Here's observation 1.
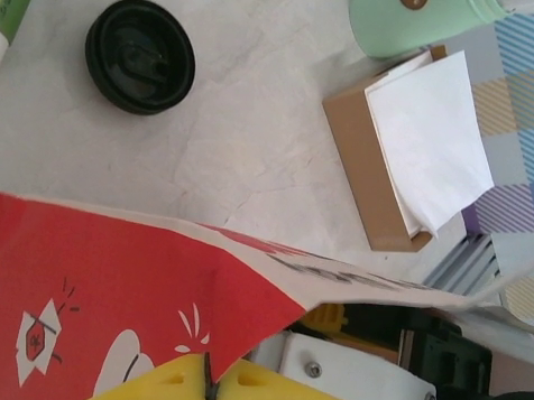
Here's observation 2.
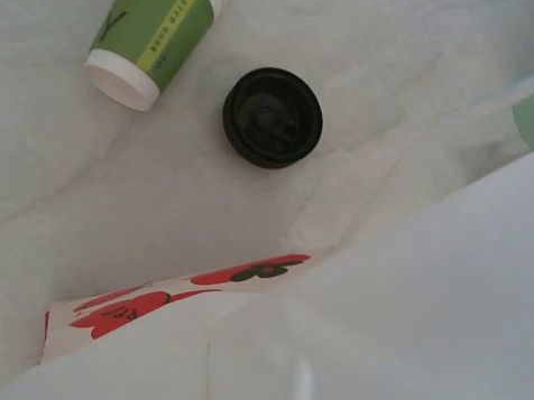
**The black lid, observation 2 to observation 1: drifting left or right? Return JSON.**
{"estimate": "left"}

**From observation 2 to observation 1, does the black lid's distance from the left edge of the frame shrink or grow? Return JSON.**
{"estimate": "shrink"}

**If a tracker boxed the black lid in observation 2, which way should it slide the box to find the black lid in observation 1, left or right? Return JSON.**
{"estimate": "left"}

